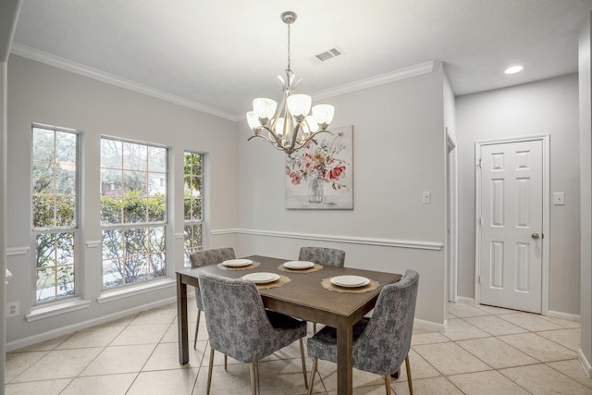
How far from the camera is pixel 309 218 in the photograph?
3.72 m

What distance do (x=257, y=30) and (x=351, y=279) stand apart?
2.02 meters

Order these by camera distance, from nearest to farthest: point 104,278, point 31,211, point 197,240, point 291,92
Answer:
point 291,92, point 31,211, point 104,278, point 197,240

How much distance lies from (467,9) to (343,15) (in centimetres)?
87

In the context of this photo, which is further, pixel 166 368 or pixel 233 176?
pixel 233 176

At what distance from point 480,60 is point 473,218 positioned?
1.85 meters

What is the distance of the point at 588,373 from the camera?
2.09m

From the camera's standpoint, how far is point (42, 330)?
2.65m

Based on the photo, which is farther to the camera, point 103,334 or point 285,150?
point 103,334

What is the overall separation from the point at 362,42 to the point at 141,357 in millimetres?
3219

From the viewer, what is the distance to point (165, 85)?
11.0ft

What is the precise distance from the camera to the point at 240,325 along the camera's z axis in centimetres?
165

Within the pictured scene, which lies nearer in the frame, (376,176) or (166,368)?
(166,368)

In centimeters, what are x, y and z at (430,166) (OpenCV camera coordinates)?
(133, -30, 286)

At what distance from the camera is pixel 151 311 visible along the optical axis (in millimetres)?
3393

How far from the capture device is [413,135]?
116 inches

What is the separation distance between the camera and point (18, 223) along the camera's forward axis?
251 cm

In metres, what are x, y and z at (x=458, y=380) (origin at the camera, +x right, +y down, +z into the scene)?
(1.16, 1.31, 2.06)

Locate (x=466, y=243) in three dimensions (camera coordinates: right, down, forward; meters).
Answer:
(2.17, 0.59, 3.67)

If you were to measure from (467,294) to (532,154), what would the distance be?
1.82 meters

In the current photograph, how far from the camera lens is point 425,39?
243 cm

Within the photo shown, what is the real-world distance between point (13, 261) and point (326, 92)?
352 centimetres

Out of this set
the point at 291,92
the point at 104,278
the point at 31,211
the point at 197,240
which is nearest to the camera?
the point at 291,92
